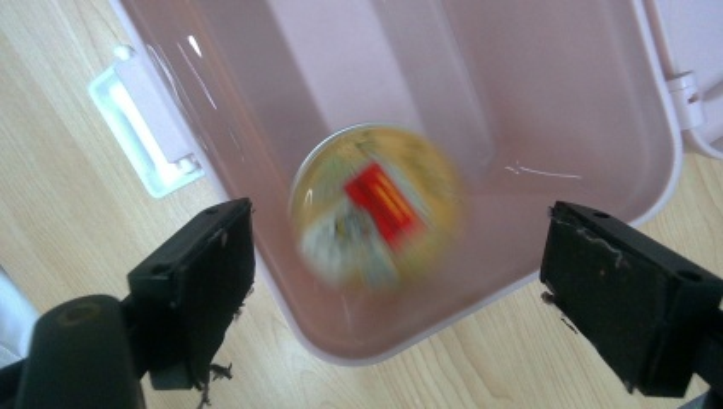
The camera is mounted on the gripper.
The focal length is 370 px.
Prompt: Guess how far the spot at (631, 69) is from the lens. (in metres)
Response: 0.140m

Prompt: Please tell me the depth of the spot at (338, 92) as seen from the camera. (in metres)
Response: 0.239m

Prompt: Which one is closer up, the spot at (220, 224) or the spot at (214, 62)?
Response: The spot at (220, 224)

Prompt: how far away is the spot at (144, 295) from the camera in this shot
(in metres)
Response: 0.063m

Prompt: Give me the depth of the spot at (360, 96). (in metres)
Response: 0.241m

